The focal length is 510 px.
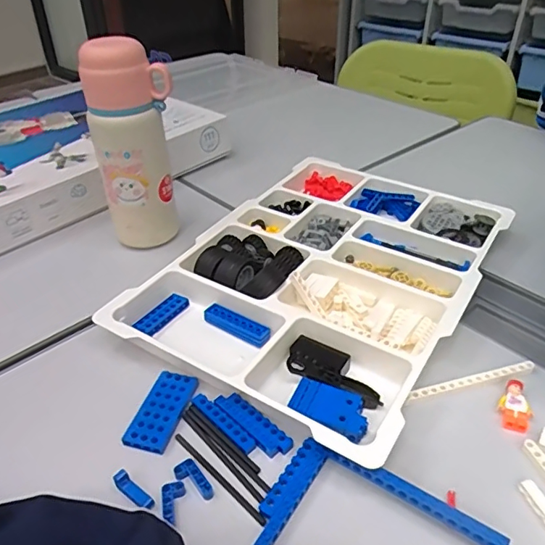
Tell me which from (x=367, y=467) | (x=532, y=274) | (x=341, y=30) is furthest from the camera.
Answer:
(x=341, y=30)

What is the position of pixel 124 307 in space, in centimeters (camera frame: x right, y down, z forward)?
(-13.1, 3.1, 44.9)

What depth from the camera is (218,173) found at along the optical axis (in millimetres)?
762

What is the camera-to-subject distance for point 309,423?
0.35 meters

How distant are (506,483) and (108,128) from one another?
0.43 m

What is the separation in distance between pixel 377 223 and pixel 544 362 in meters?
0.21

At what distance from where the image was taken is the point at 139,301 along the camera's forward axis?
18.11 inches

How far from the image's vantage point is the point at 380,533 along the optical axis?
31.7cm

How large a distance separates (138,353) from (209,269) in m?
0.10

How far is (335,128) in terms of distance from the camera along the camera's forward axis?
1.19 metres

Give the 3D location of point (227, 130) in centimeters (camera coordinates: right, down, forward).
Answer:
(-6.6, -20.7, 74.0)

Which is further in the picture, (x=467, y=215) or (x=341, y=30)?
(x=341, y=30)

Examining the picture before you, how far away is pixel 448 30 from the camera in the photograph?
2.11 m

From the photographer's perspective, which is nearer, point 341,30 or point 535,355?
point 535,355

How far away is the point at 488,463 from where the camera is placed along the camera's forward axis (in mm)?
352

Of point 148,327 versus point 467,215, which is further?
point 467,215

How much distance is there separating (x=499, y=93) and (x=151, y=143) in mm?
877

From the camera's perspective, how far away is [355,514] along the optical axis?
1.076ft

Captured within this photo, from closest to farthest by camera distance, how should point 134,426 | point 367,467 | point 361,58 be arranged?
point 367,467
point 134,426
point 361,58

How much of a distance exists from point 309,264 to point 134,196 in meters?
0.19

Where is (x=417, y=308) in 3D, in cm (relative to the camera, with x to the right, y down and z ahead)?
(13.5, 3.3, 47.1)

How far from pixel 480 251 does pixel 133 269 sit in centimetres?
36.6

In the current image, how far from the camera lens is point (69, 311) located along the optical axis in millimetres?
589
